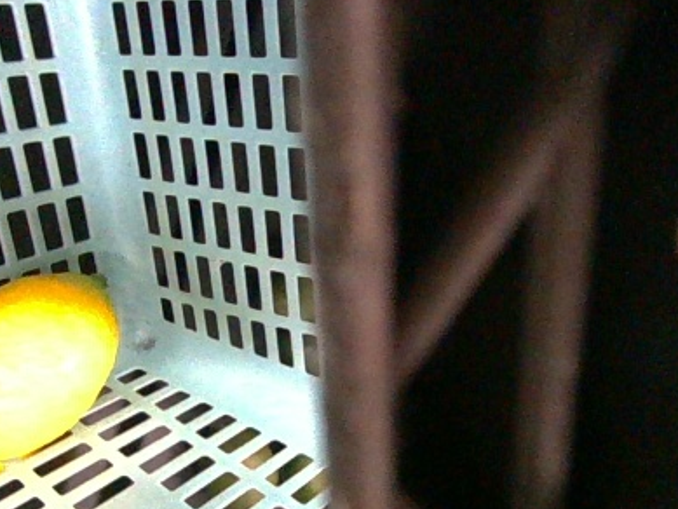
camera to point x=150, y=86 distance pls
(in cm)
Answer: 30.7 centimeters
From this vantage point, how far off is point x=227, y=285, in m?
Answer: 0.317 meters
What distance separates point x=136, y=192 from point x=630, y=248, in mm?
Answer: 294 millimeters
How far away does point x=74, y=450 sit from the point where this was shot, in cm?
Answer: 29.2 centimeters
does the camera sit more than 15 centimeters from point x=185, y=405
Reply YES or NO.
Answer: YES
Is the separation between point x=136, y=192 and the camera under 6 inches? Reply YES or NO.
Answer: NO
